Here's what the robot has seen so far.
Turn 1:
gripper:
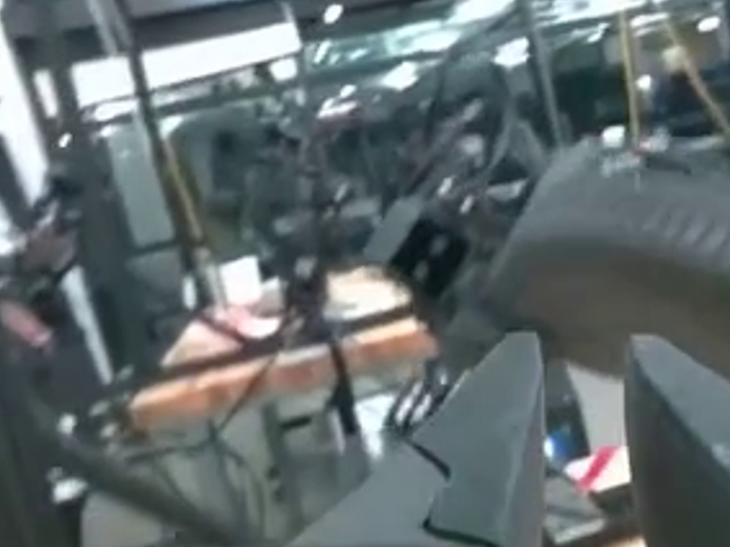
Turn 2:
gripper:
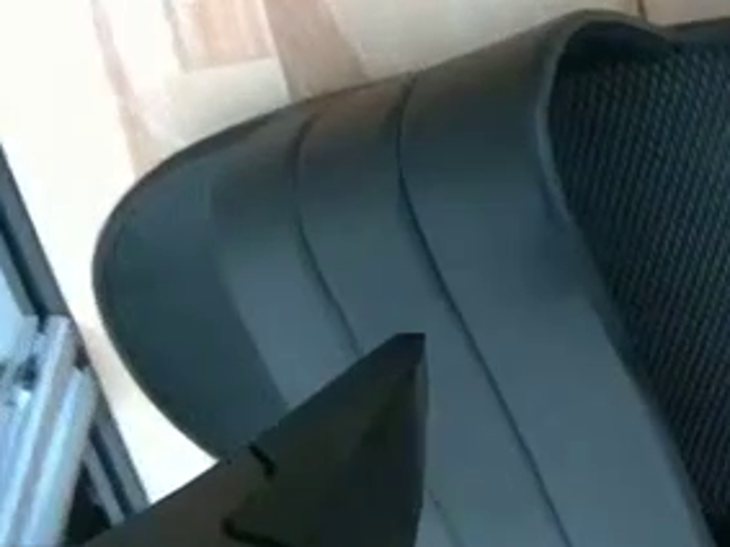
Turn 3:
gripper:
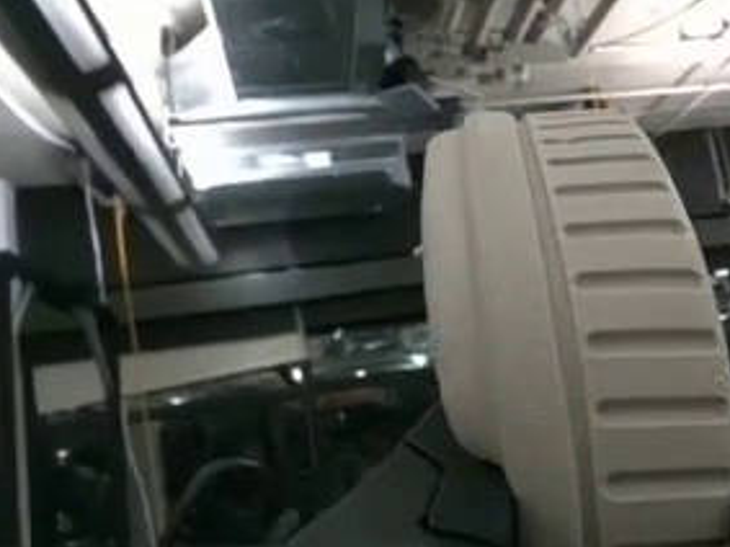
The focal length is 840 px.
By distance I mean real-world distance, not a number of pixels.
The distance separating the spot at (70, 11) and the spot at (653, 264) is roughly 1.97 m.
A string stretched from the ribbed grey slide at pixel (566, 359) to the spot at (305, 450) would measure 5.11 m.
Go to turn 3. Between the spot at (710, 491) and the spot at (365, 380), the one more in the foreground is the spot at (710, 491).
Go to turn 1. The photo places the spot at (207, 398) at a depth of 1.75 m.
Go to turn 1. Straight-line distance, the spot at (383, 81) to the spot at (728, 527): 5.26 m.
